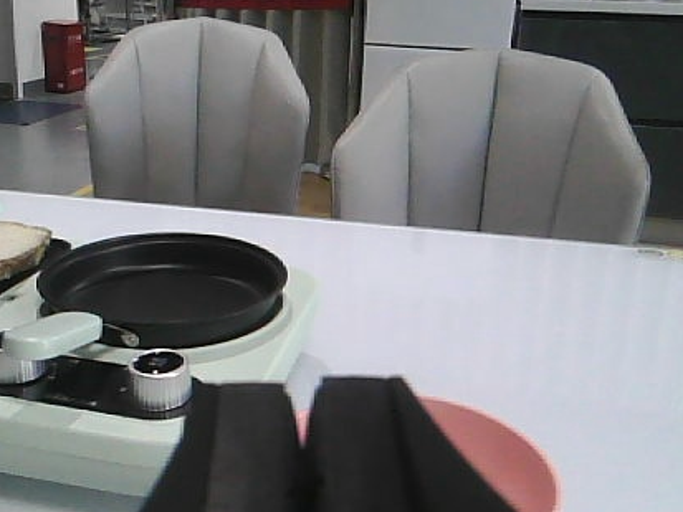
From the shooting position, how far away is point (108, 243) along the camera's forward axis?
0.59m

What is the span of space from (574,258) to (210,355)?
0.49 meters

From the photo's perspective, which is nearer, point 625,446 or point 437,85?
point 625,446

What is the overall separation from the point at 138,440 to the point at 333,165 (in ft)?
3.10

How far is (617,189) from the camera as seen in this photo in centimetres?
121.1

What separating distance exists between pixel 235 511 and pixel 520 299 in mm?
680

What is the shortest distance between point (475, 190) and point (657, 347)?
0.72 metres

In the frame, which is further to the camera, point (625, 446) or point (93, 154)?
point (93, 154)

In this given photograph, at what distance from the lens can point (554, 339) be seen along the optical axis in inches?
26.23

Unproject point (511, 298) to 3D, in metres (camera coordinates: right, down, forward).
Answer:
(0.151, 0.037, 0.741)

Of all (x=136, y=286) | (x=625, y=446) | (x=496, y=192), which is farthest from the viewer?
(x=496, y=192)

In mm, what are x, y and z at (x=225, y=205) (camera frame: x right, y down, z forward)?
(-265, -116, 1849)

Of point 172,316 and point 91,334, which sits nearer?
point 91,334

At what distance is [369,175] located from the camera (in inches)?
51.66

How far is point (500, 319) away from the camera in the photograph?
2.284 feet

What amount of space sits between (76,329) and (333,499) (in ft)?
1.15

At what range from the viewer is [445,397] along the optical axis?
56.5 centimetres

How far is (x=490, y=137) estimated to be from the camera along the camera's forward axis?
135.7cm

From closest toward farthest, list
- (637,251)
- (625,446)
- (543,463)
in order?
(543,463) → (625,446) → (637,251)

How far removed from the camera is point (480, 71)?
1.36 metres

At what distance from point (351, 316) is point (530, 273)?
0.22 metres

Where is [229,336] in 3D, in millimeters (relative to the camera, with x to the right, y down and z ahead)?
(-67, 48, 486)

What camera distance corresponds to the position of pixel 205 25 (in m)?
1.82
